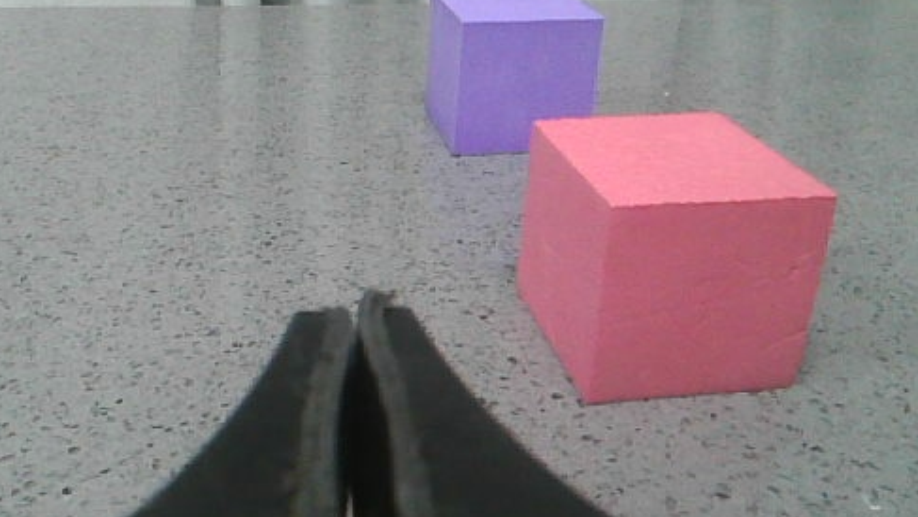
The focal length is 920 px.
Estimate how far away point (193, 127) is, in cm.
42.7
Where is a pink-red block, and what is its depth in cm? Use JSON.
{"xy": [673, 242], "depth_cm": 23.0}
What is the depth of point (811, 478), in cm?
22.2
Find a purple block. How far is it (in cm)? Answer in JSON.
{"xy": [513, 53], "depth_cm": 38.3}
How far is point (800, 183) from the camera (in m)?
0.236
